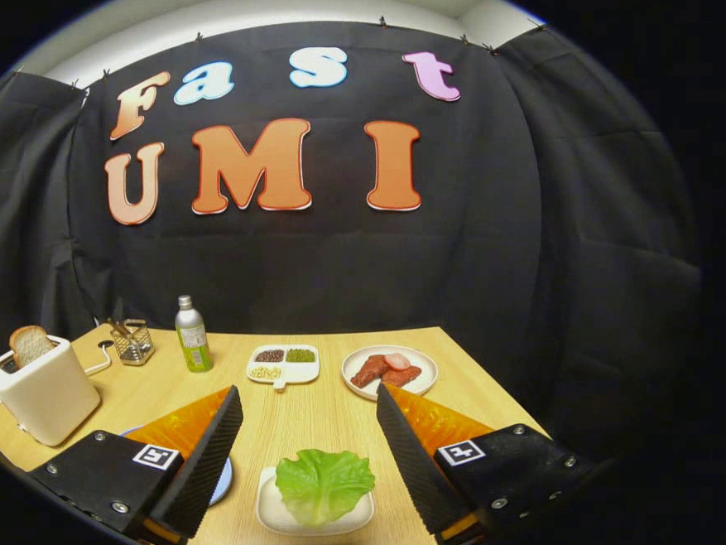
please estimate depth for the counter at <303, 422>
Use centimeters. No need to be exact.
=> 39 centimeters
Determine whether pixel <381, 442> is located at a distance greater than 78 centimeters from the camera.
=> No
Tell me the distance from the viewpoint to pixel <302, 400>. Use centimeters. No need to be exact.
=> 45 centimeters
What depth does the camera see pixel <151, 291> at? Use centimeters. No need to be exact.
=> 75 centimeters
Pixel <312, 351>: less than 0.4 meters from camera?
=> No
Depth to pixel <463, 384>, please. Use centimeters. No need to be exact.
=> 50 centimeters
